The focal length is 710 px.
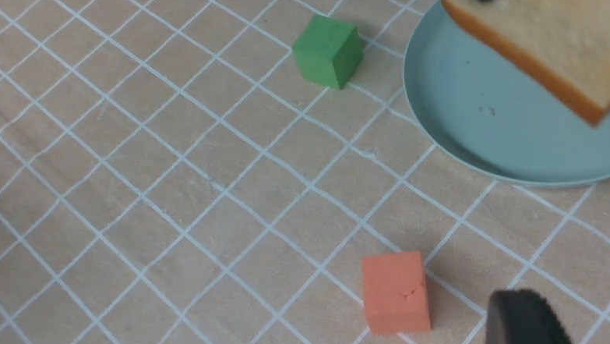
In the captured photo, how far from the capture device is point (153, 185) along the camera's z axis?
20.49 inches

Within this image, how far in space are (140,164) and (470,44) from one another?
0.851ft

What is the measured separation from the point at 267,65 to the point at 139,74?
0.363 feet

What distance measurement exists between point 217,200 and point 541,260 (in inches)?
8.65

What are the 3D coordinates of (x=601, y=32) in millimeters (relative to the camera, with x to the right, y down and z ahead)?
(165, -77, 392)

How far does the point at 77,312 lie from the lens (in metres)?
0.48

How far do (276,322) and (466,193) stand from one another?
0.15 meters

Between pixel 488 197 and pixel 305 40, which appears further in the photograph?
pixel 305 40

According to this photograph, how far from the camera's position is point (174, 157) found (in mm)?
530

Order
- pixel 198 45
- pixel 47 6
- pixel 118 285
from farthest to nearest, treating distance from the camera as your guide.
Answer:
pixel 47 6 → pixel 198 45 → pixel 118 285

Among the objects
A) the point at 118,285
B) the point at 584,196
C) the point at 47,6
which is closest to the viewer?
the point at 584,196

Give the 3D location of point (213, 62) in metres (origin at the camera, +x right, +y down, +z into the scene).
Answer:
(-0.074, -0.088, 0.572)

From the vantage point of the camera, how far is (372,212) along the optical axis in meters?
0.46

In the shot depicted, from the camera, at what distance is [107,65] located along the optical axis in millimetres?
600

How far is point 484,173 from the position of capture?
0.44 meters

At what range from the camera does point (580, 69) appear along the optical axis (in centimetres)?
39.0

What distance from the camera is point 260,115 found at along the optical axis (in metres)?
0.53

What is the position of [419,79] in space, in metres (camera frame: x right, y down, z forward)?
(0.082, -0.066, 0.503)

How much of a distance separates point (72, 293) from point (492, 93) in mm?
320

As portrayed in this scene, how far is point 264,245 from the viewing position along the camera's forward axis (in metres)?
0.47

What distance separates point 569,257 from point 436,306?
83 millimetres

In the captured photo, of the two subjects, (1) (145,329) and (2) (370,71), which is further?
(2) (370,71)

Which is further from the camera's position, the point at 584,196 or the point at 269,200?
the point at 269,200
